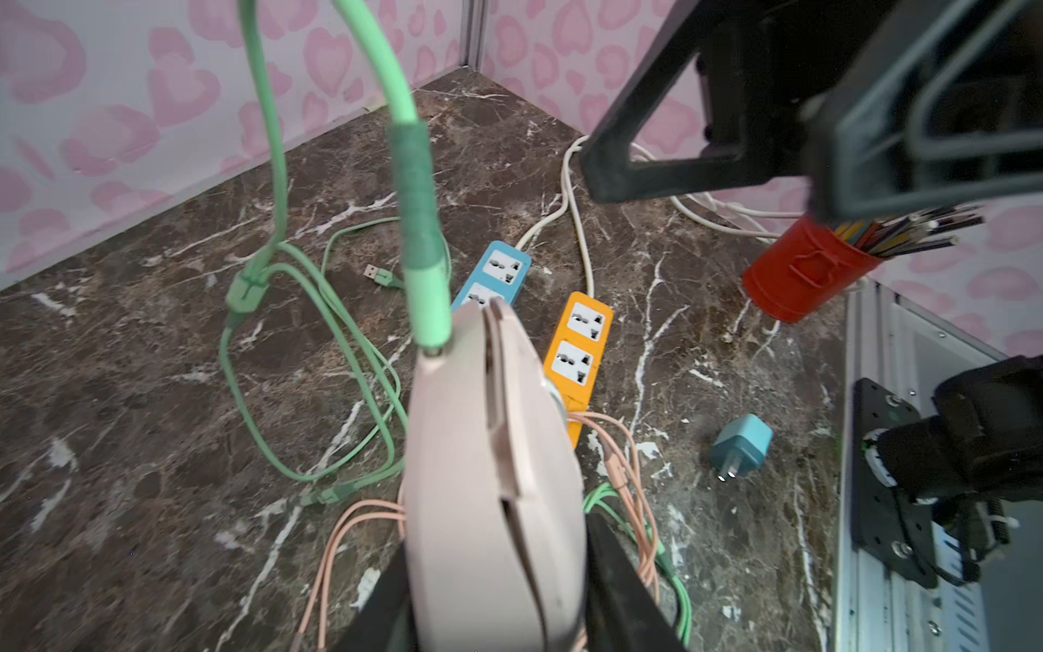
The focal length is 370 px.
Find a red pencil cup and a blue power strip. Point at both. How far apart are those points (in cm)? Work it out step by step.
Red pencil cup: at (809, 263), depth: about 41.7 cm
Blue power strip: at (501, 270), depth: about 38.1 cm
Offset in the image plane: about 35.2 cm
Depth offset = 41.7 - 38.1 = 3.6 cm
Distance = sqrt(offset in the image plane^2 + depth offset^2) = sqrt(35.2^2 + 3.6^2) = 35.4 cm
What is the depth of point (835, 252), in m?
0.395
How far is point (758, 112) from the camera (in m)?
0.116
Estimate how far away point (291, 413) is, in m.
0.297
